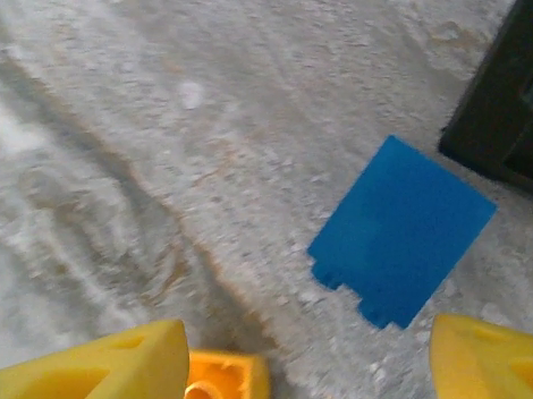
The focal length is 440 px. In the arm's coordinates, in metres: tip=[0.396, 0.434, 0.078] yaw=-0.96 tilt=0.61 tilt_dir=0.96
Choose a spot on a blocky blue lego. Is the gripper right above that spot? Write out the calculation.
Blocky blue lego: at (409, 218)
Going straight down, the gripper lands at: (347, 298)
Gap right in the image ≈ 0.021 m
Gap up in the image ≈ 0.025 m
Image right, in the arm's axes = (cos(yaw), sin(yaw)) = (cos(-0.96), sin(-0.96)) = (0.574, -0.819)
Image up, in the arm's axes = (-sin(yaw), cos(yaw)) = (0.819, 0.574)
Move = gap right * image right + gap up * image up = 0.021 * (0.574, -0.819) + 0.025 * (0.819, 0.574) = (0.033, -0.003) m
Target = tip + move = (0.396, 0.434) + (0.033, -0.003) = (0.429, 0.431) m
Length of the move = sqrt(0.033^2 + (-0.003)^2) = 0.033 m
Lined up (within 0.02 m)? 0.033 >= 0.02, so no
